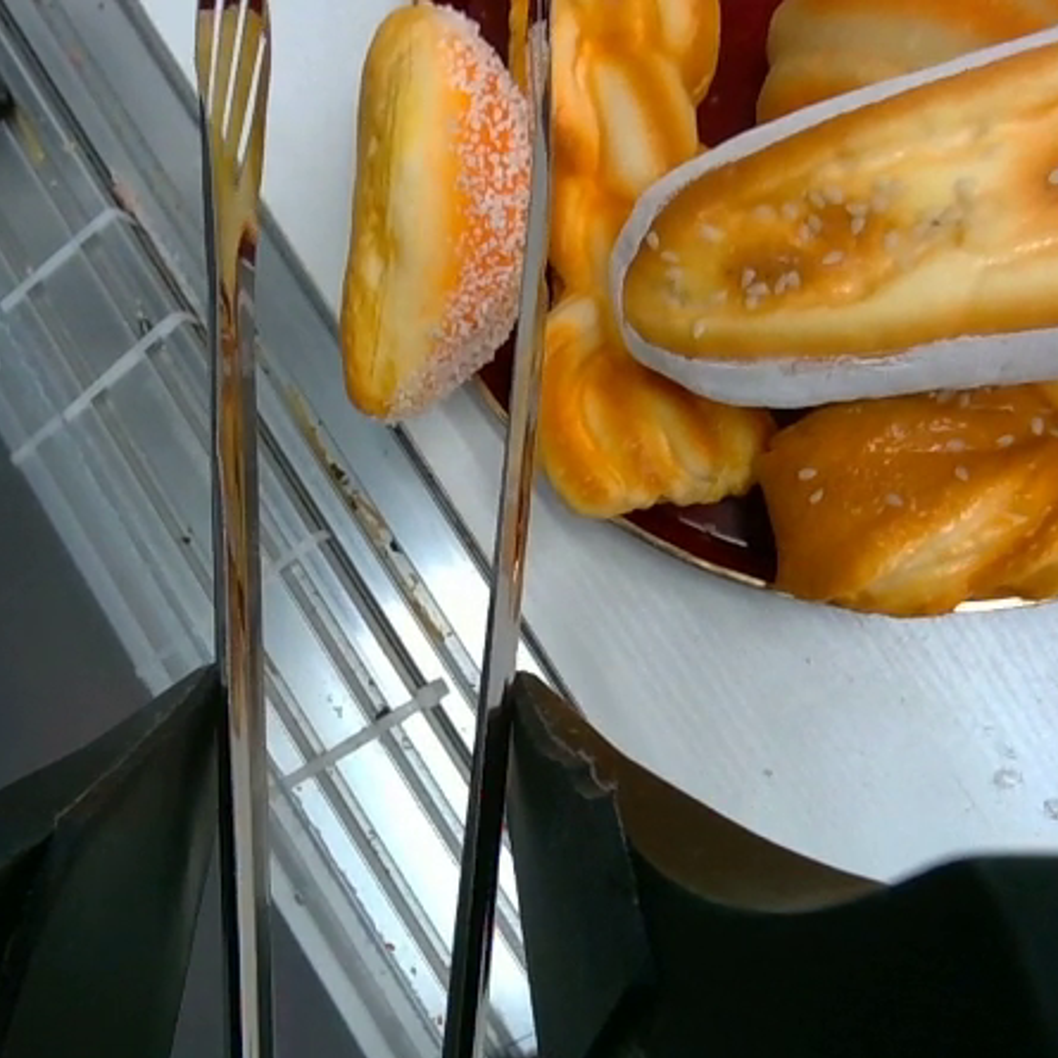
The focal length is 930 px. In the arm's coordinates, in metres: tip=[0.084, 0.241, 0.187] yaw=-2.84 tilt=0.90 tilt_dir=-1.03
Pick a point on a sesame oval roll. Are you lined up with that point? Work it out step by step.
Sesame oval roll: pixel (940, 227)
Where the gripper would land if lowered vertically: (532, 626)
Error right in the picture ≈ 0.101 m
Error up in the picture ≈ 0.093 m
Picture right, in the arm's axes = (cos(yaw), sin(yaw)) = (cos(-2.84), sin(-2.84)) = (-0.955, -0.297)
Picture up, in the arm's axes = (-sin(yaw), cos(yaw)) = (0.297, -0.955)
Move = error right × picture right + error up × picture up = 0.101 × (-0.955, -0.297) + 0.093 × (0.297, -0.955) = (-0.069, -0.119) m
Target = tip + move = (0.084, 0.241) + (-0.069, -0.119) = (0.015, 0.122) m
Length of the move = √((-0.069)² + (-0.119)²) = 0.138 m
Lined up (within 0.02 m)? 0.138 ≥ 0.02, so no
